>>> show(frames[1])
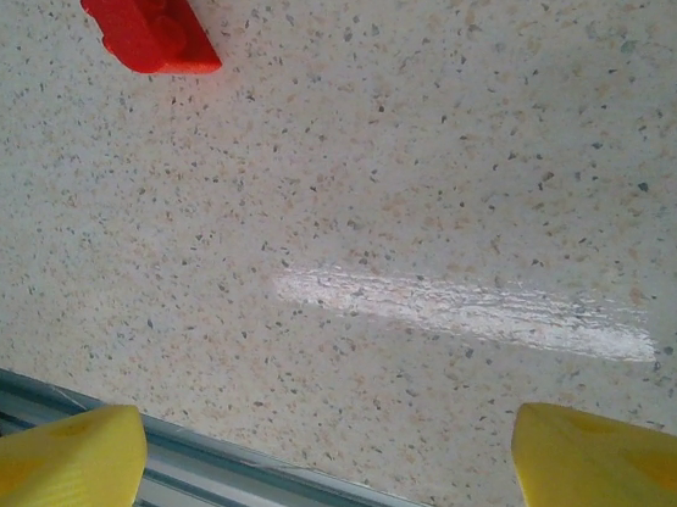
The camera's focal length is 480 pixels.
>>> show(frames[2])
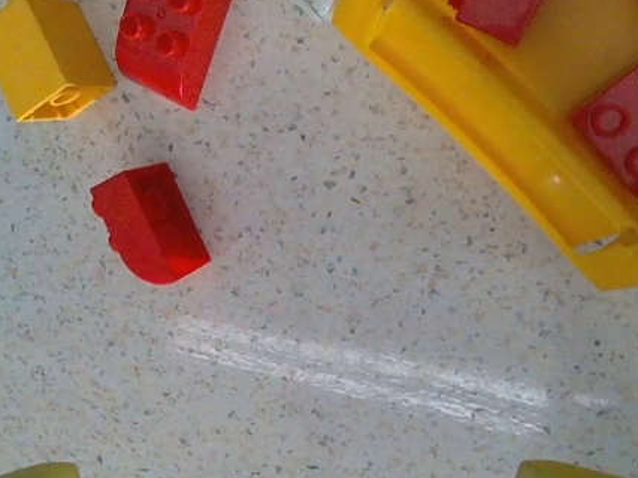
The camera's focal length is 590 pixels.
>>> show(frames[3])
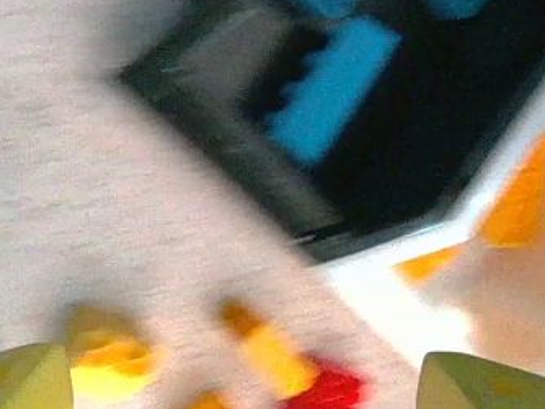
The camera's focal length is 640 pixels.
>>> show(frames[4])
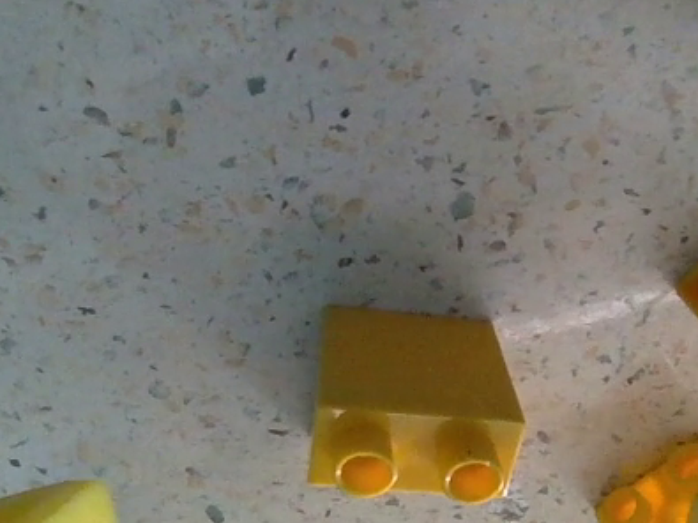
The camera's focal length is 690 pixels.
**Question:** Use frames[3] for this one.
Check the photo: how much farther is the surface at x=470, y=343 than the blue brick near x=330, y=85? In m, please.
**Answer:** It's 0.081m deeper.

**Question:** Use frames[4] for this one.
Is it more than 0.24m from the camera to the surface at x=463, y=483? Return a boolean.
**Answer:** False

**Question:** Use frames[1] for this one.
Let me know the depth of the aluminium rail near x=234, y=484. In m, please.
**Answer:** About 0.267m from the camera.

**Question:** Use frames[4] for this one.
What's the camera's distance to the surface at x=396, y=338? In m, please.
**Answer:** That's 0.119m.

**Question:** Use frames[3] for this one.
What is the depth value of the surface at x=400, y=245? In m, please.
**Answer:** It's roughly 0.257m from the lens.

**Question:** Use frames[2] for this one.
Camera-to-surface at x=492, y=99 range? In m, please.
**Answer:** About 0.167m from the camera.

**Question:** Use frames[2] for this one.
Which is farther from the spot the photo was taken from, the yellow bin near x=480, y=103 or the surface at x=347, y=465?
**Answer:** It's the surface at x=347, y=465.

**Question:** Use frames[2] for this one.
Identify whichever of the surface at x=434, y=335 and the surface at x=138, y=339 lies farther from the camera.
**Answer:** That's the surface at x=138, y=339.

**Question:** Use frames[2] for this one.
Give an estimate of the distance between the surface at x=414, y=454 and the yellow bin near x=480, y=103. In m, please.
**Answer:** My estimate is 0.151m.

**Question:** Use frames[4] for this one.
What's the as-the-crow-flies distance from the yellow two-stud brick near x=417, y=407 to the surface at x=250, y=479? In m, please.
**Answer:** Estimated: 0.055m.

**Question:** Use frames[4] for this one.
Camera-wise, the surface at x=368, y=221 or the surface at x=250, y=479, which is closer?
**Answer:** The surface at x=368, y=221.

